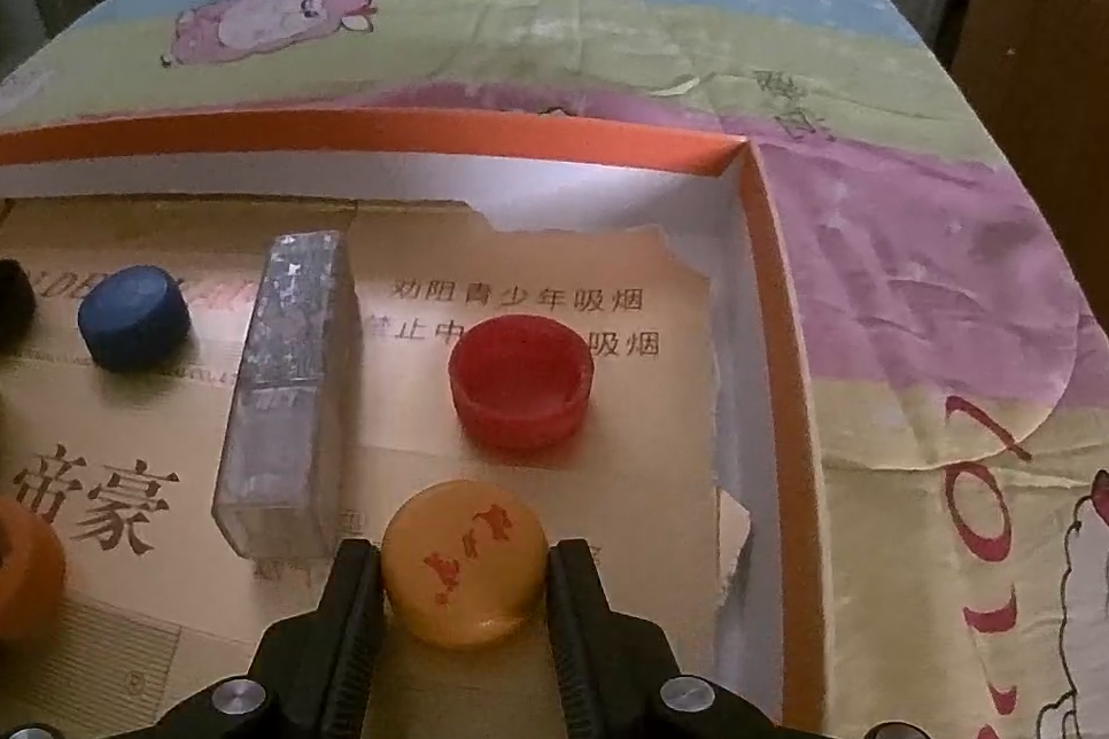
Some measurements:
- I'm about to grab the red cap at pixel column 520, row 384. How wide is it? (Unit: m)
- 0.029 metres.
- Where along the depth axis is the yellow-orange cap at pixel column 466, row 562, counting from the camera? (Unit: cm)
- 11.8 centimetres.
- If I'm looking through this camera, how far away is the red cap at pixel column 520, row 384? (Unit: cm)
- 14.8 centimetres.
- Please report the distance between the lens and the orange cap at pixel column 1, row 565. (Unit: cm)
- 12.2 centimetres.
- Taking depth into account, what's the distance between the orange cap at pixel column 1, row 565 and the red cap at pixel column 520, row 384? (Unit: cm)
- 11.8 centimetres.
